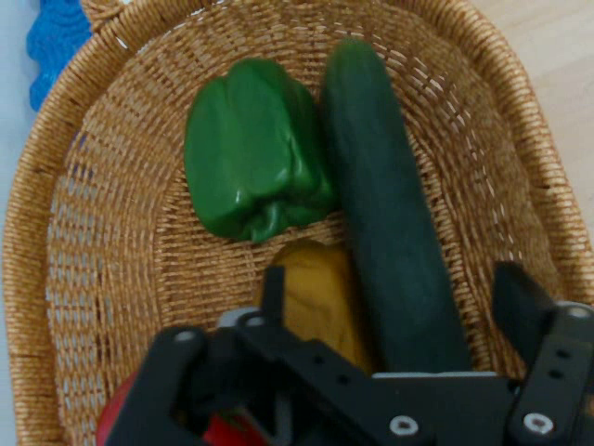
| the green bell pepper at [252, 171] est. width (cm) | 7.3 |
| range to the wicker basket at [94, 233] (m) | 0.322 |
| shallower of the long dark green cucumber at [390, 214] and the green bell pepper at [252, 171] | long dark green cucumber |
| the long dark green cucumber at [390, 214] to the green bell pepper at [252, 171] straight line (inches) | 2.9 |
